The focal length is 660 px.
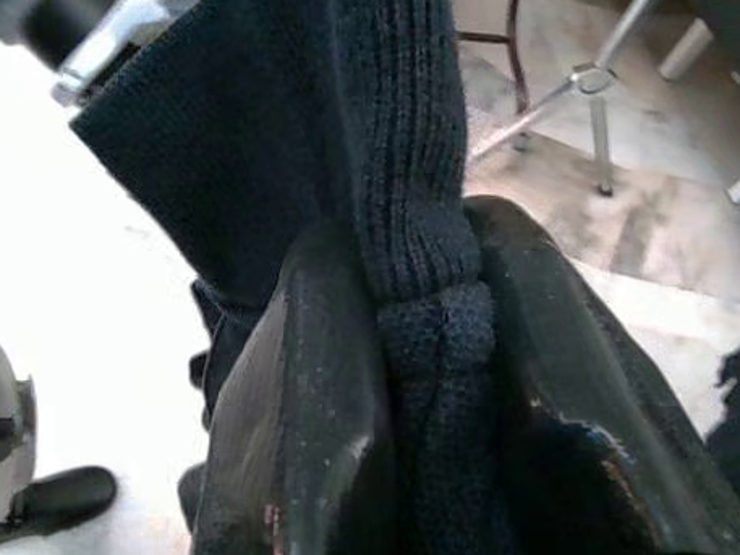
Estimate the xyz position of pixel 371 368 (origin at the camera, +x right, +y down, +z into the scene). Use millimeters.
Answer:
(0, 9, 63)

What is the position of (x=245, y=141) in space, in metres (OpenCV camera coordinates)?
(-0.021, -0.023, 0.110)

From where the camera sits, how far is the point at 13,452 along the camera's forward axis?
533 mm

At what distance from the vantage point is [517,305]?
66 mm

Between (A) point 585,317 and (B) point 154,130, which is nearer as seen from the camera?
(A) point 585,317

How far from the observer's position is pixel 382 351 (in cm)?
6.7

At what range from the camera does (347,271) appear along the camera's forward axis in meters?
0.072

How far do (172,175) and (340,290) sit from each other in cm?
5.8

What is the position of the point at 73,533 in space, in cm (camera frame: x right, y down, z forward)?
(-37.8, 32.6, 82.3)

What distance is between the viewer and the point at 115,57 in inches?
10.98

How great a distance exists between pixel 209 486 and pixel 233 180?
0.214 feet

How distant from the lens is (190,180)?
4.51 inches

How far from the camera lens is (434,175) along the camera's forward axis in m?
0.071

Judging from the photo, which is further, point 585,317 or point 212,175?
point 212,175

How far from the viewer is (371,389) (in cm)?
6.1

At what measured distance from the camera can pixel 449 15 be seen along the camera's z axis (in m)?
0.066

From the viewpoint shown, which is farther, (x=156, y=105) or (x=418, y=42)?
(x=156, y=105)

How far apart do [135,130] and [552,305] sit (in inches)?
2.98

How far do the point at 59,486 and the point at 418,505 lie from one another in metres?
0.872
